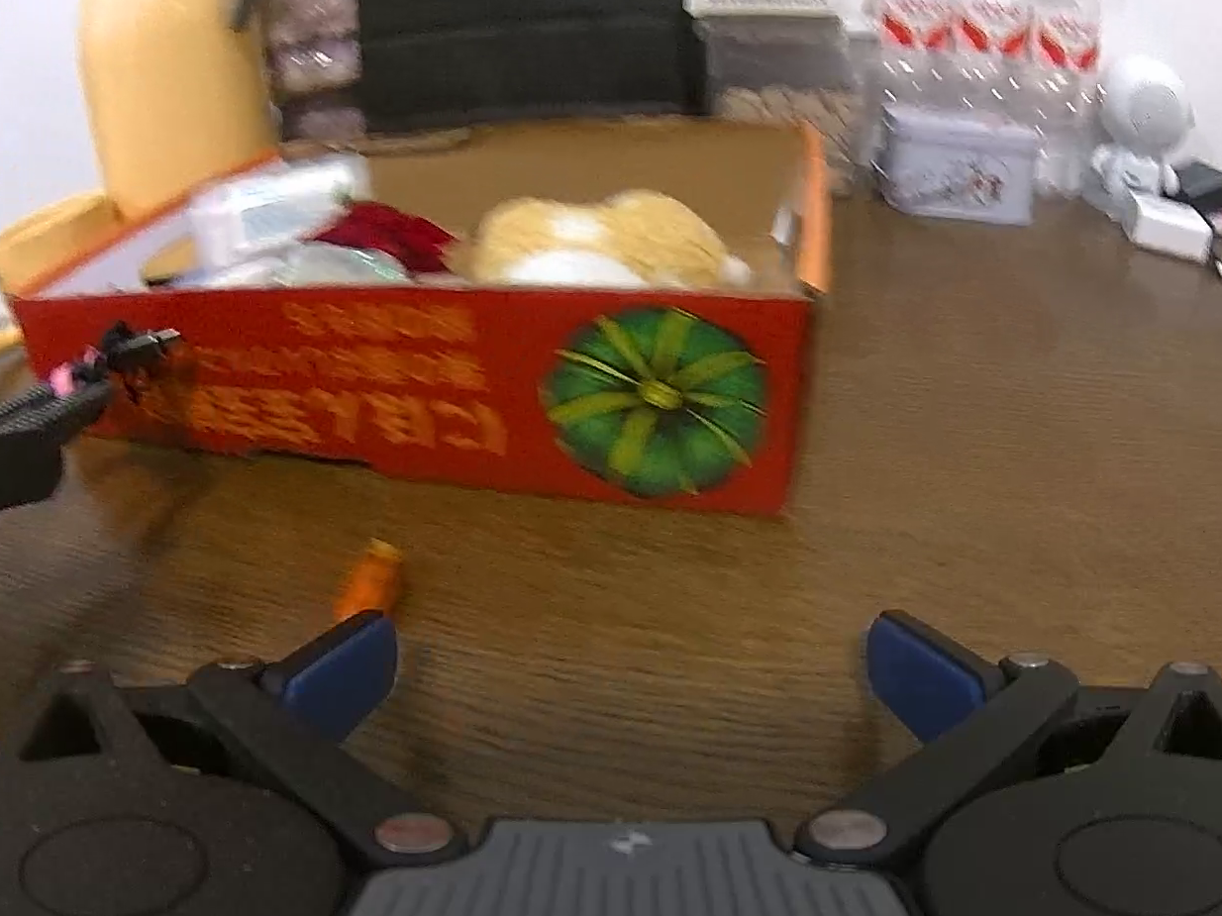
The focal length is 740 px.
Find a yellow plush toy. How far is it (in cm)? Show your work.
Position in the image: (639, 237)
Opposite edges: (476, 237), (720, 240)
Apparent size = √((720 − 476)² + (240 − 237)²) = 244 px
Real size ≈ 9.8 cm
Depth = focal length × real size / apparent size = 740 × 9.8 / 244 = 29.7 cm
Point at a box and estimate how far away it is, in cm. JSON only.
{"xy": [947, 164], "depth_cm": 43.1}
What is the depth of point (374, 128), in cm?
53.0
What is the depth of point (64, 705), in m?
0.065
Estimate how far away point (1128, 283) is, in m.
0.358
